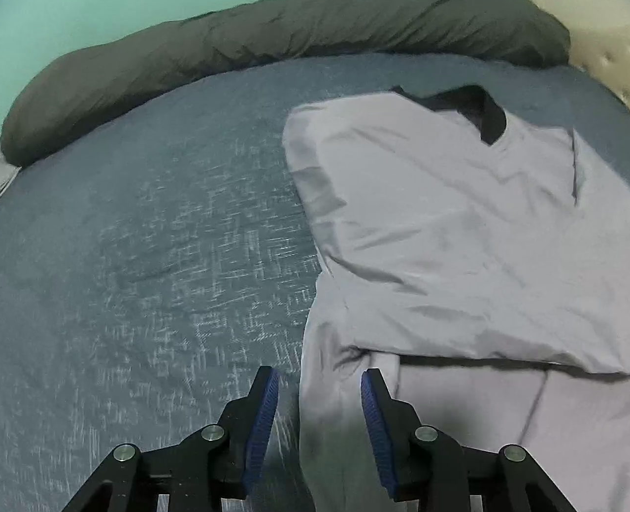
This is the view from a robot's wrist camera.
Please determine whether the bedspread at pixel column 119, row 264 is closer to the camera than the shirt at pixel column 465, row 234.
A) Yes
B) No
B) No
